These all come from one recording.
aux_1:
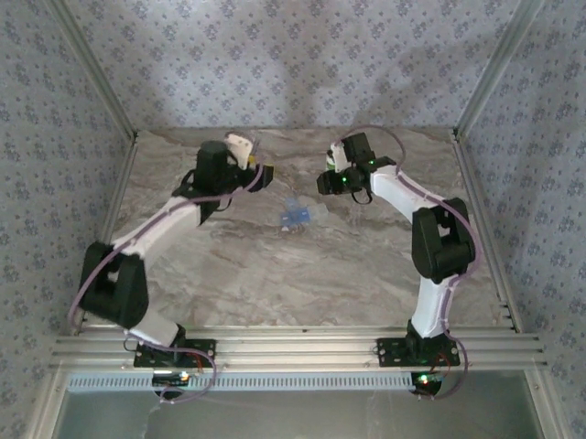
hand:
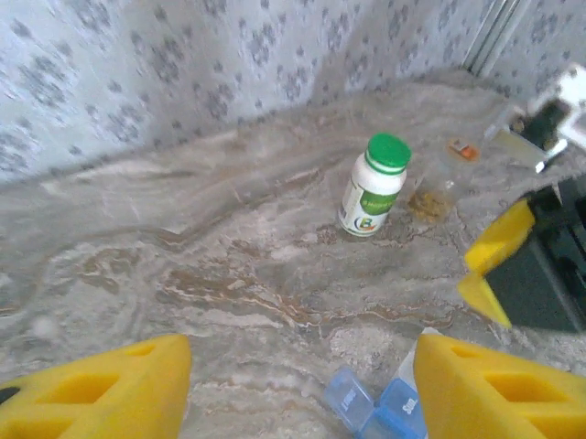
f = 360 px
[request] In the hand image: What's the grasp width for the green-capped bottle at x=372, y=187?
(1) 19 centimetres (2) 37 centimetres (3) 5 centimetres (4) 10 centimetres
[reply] 3
